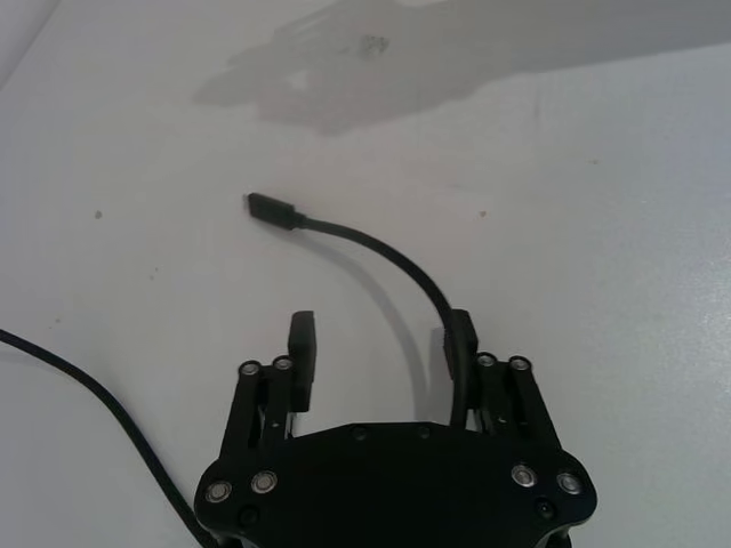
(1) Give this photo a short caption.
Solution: Black gripper above a cable
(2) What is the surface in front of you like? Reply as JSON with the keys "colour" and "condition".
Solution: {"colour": "white or pale grey", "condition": "mostly bare, with a few small marks"}
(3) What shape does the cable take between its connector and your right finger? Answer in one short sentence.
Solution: It bends in a smooth curve, like an arc.
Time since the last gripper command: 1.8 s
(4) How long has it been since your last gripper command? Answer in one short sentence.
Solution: It has been 1.8 s since my last gripper command.
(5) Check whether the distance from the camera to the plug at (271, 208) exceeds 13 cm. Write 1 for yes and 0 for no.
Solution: 1
